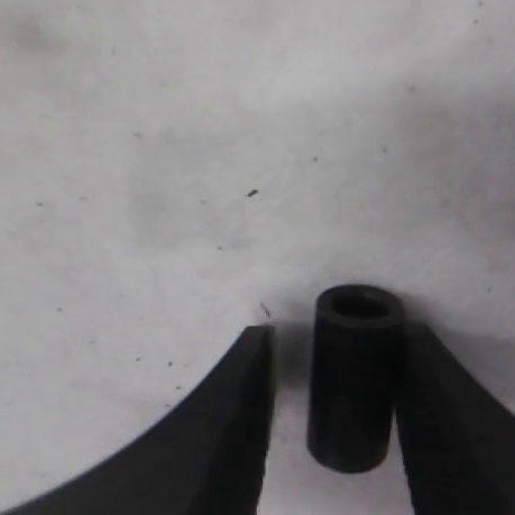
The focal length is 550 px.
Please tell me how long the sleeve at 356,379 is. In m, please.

0.037 meters

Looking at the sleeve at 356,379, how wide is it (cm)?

1.8 centimeters

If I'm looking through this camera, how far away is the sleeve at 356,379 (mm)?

102 millimeters

